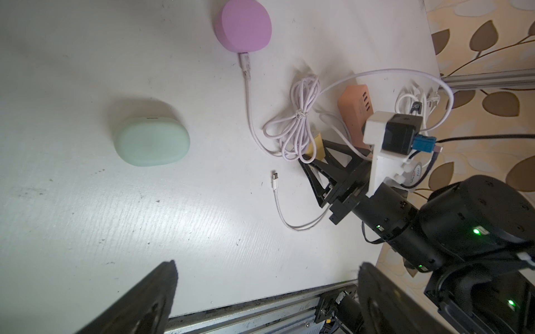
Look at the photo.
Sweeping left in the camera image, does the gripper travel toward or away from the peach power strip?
away from
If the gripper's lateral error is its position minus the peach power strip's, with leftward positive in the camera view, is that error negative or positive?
positive
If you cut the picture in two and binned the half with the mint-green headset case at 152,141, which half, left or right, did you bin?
left
